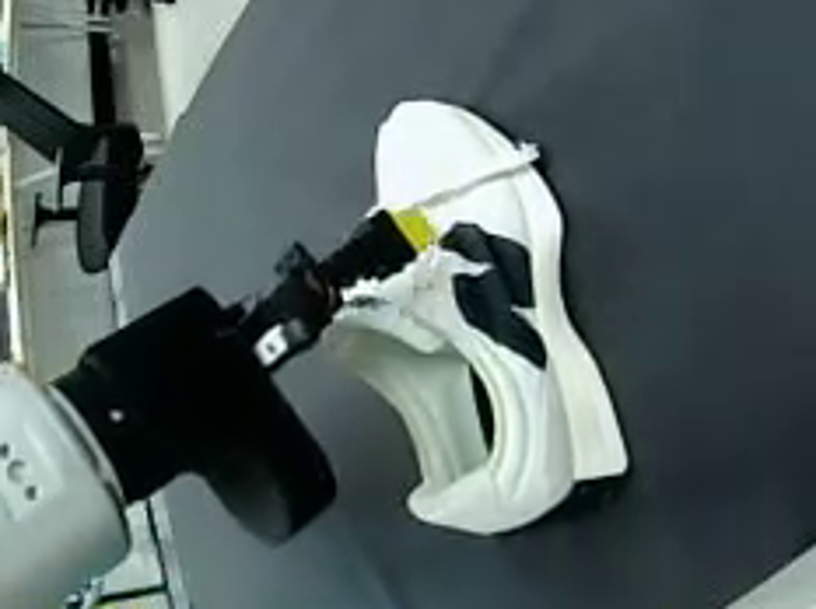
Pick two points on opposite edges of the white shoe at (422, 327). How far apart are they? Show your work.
Physical size ≈ 14.0 cm
Edge pixels: (333, 352), (559, 289)
Size in the image = √((559 − 333)² + (352 − 289)²) = 235 px
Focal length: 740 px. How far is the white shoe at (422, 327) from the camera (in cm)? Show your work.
Distance = focal length × physical size / size in the image = 740 × 14.0 / 235 = 44.1 cm
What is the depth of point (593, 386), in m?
0.424
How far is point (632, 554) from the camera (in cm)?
41.4
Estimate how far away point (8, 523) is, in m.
0.225
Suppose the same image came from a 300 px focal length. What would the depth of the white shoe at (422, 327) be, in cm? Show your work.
Distance = focal length × physical size / size in the image = 300 × 14.0 / 235 = 17.9 cm
